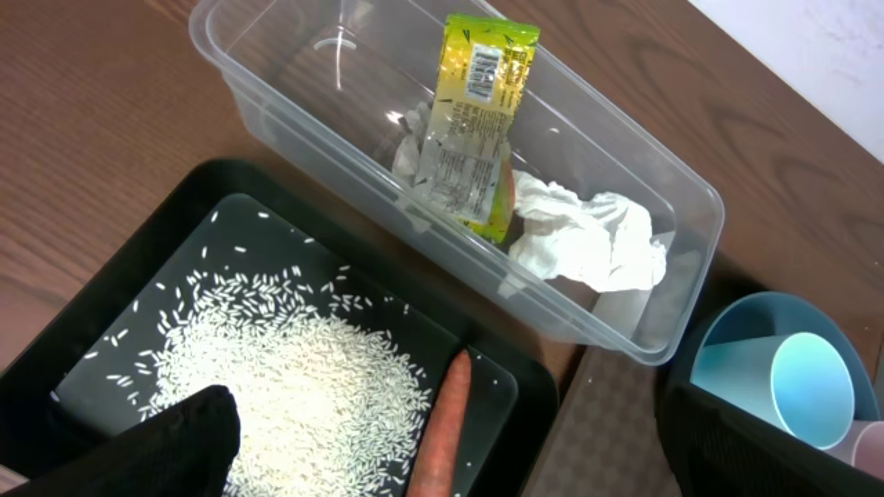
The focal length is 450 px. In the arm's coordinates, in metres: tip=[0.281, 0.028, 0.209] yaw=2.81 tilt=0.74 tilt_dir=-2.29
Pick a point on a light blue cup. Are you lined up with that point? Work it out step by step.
Light blue cup: at (765, 372)
Spot straight below the gripper: (337, 366)
Error right in the picture ~ 0.270 m
Error up in the picture ~ 0.000 m
Picture right, in the arm's axes = (cos(yaw), sin(yaw)) = (cos(2.81), sin(2.81)) = (-0.946, 0.326)
Picture up, in the arm's axes = (-sin(yaw), cos(yaw)) = (-0.326, -0.946)
Move = error right * picture right + error up * picture up = 0.270 * (-0.946, 0.326) + 0.000 * (-0.326, -0.946) = (-0.255, 0.088) m
Target = tip + move = (0.281, 0.028) + (-0.255, 0.088) = (0.026, 0.116) m
Distance to move = sqrt((-0.255)**2 + 0.088**2) = 0.270 m
Lined up (within 0.02 m)? 0.270 >= 0.02, so no
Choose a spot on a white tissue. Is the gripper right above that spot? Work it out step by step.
White tissue: at (584, 242)
Spot straight below the gripper: (337, 366)
Error right in the picture ~ 0.155 m
Error up in the picture ~ 0.085 m
Picture right, in the arm's axes = (cos(yaw), sin(yaw)) = (cos(2.81), sin(2.81)) = (-0.946, 0.326)
Picture up, in the arm's axes = (-sin(yaw), cos(yaw)) = (-0.326, -0.946)
Move = error right * picture right + error up * picture up = 0.155 * (-0.946, 0.326) + 0.085 * (-0.326, -0.946) = (-0.174, -0.030) m
Target = tip + move = (0.281, 0.028) + (-0.174, -0.030) = (0.107, -0.002) m
Distance to move = sqrt((-0.174)**2 + (-0.030)**2) = 0.177 m
Lined up (within 0.02 m)? 0.177 >= 0.02, so no
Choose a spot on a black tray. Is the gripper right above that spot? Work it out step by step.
Black tray: at (50, 430)
Spot straight below the gripper: (337, 366)
Error right in the picture ~ -0.151 m
Error up in the picture ~ -0.033 m
Picture right, in the arm's axes = (cos(yaw), sin(yaw)) = (cos(2.81), sin(2.81)) = (-0.946, 0.326)
Picture up, in the arm's axes = (-sin(yaw), cos(yaw)) = (-0.326, -0.946)
Move = error right * picture right + error up * picture up = -0.151 * (-0.946, 0.326) + (-0.033) * (-0.326, -0.946) = (0.154, -0.018) m
Target = tip + move = (0.281, 0.028) + (0.154, -0.018) = (0.435, 0.010) m
Distance to move = sqrt(0.154**2 + (-0.018)**2) = 0.155 m
Lined up (within 0.02 m)? 0.155 >= 0.02, so no
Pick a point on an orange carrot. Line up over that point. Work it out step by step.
Orange carrot: at (437, 453)
Spot straight below the gripper: (337, 366)
Error right in the picture ~ 0.063 m
Error up in the picture ~ -0.052 m
Picture right, in the arm's axes = (cos(yaw), sin(yaw)) = (cos(2.81), sin(2.81)) = (-0.946, 0.326)
Picture up, in the arm's axes = (-sin(yaw), cos(yaw)) = (-0.326, -0.946)
Move = error right * picture right + error up * picture up = 0.063 * (-0.946, 0.326) + (-0.052) * (-0.326, -0.946) = (-0.043, 0.070) m
Target = tip + move = (0.281, 0.028) + (-0.043, 0.070) = (0.238, 0.098) m
Distance to move = sqrt((-0.043)**2 + 0.070**2) = 0.082 m
Lined up before moving (within 0.02 m)? 0.082 >= 0.02, so no
